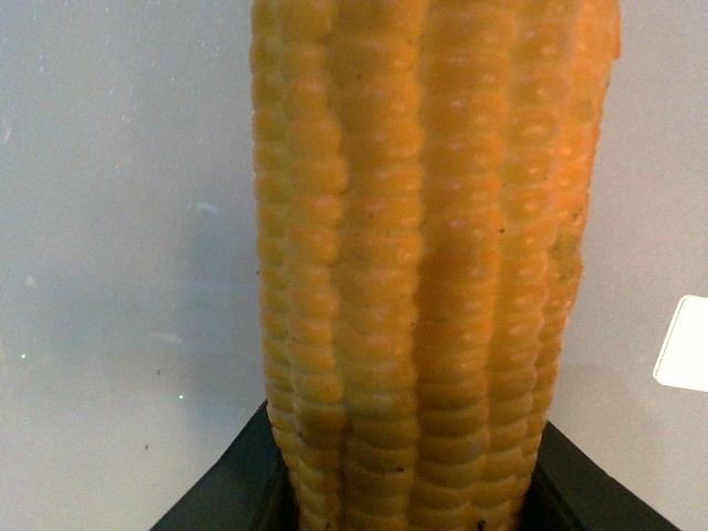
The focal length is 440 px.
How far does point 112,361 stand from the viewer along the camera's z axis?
0.371 ft

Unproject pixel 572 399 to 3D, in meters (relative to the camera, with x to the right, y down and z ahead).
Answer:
(0.056, 0.033, 0.111)

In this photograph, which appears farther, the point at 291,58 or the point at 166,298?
the point at 166,298

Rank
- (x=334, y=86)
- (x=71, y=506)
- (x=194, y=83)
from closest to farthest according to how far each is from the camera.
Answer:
(x=334, y=86)
(x=194, y=83)
(x=71, y=506)

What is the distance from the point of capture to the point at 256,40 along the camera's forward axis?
0.056 meters

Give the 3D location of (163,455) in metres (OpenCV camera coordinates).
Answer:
(-0.052, 0.050, 0.118)

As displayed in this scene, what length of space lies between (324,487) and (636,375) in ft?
0.293

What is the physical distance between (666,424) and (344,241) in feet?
0.359

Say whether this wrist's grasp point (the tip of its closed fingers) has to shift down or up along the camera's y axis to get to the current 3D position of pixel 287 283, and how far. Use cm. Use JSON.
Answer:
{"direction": "up", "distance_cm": 2.1}

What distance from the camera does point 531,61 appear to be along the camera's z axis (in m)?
0.049

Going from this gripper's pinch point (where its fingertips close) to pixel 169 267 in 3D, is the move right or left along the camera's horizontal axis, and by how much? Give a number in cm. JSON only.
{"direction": "left", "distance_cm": 5.3}

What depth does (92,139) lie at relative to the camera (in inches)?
3.99

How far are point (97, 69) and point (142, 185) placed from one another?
2.7cm

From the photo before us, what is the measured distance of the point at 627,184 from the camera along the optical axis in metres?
0.101

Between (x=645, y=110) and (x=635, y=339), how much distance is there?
5.4 centimetres

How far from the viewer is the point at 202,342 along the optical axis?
11.2cm

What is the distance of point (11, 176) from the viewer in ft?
0.339

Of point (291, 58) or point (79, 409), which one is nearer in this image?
point (291, 58)

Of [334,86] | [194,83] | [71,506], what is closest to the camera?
[334,86]

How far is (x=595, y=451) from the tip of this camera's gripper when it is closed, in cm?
6.2

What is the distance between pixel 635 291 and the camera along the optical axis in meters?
0.106

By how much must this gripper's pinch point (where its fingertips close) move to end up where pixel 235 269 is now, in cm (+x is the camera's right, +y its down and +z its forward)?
(-3.7, -2.3, 0.7)

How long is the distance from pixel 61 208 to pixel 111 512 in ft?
0.278

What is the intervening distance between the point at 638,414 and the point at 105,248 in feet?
0.460

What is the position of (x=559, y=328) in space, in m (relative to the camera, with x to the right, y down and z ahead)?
(0.029, 0.008, 0.061)

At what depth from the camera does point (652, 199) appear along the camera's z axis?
10.1 centimetres

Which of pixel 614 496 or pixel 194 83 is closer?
pixel 614 496
